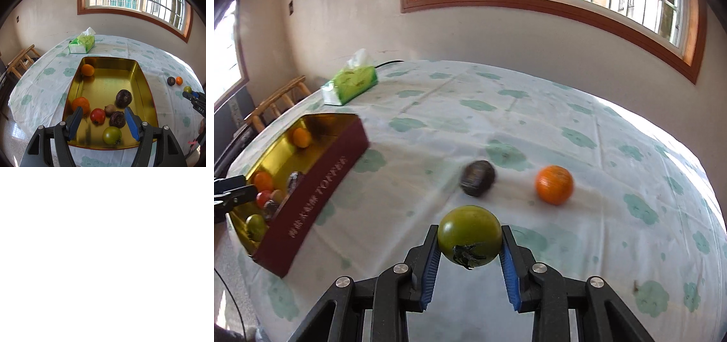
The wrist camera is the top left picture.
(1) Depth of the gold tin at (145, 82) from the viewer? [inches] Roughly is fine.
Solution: Depth: 7 in.
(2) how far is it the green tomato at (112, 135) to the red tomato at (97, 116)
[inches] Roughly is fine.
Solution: 2 in or so.
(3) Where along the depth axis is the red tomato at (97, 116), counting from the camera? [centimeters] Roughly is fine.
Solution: About 14 cm from the camera.
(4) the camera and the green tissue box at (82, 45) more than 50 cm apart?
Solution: no
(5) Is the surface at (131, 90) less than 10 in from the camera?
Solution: yes
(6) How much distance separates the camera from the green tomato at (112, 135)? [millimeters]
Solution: 115 mm from the camera.
